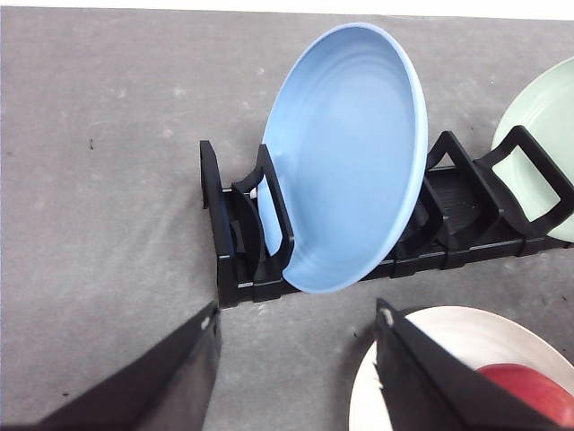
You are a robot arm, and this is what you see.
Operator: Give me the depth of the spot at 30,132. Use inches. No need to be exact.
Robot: 17
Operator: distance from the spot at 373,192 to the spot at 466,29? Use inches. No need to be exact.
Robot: 22
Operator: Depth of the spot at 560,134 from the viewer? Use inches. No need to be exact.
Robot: 17
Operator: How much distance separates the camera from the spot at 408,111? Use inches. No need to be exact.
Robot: 10
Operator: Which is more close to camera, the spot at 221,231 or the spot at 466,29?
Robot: spot at 221,231
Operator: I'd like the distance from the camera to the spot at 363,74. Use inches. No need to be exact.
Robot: 12
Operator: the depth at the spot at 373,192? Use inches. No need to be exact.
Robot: 12
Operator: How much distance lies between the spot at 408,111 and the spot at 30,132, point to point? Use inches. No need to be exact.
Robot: 15
